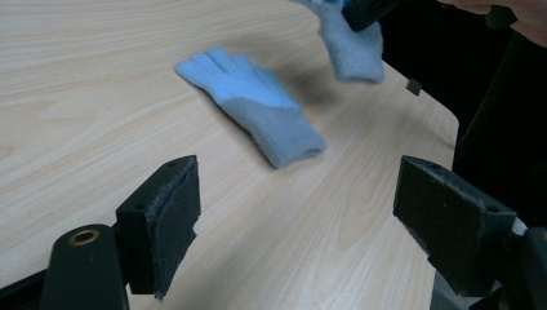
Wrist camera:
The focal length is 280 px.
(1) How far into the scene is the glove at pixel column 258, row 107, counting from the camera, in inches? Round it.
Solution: 9 in
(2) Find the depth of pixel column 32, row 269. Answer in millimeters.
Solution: 114 mm
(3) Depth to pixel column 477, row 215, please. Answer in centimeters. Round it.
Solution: 7 cm
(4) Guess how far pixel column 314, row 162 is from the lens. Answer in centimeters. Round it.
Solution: 23 cm
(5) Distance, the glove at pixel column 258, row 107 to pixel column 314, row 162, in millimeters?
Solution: 62 mm
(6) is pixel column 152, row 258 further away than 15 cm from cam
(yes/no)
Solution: No
